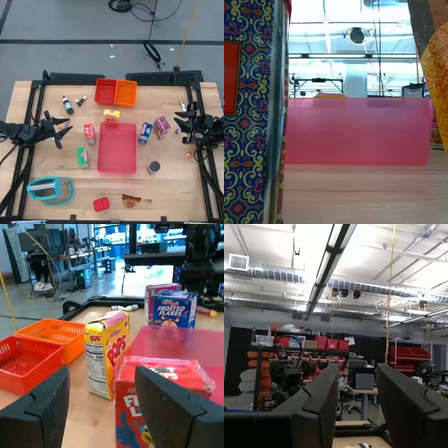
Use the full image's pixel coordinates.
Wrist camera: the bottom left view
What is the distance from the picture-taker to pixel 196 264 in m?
0.624

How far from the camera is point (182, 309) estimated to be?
404mm

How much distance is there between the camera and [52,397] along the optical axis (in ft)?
0.222

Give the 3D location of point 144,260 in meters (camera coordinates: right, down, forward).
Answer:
(0.179, -0.423, 1.178)

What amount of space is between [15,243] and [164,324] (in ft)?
16.713

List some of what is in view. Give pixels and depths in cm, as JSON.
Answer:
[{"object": "red box", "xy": [129, 412], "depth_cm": 18.5}]

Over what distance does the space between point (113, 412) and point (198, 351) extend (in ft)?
0.684

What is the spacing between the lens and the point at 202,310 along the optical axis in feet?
2.157

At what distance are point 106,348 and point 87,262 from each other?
4.506 meters

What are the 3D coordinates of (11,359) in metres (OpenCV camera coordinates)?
(-0.220, 0.051, 0.415)

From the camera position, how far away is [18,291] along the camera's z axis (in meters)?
4.645

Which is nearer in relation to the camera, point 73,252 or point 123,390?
point 123,390

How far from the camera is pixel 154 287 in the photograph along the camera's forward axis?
1.598 ft

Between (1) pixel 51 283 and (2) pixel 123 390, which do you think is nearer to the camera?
(2) pixel 123 390

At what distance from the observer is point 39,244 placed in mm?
3532

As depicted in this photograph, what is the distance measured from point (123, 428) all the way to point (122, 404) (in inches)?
1.15

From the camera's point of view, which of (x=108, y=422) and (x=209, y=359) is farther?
(x=209, y=359)

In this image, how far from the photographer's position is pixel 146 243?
3.891ft
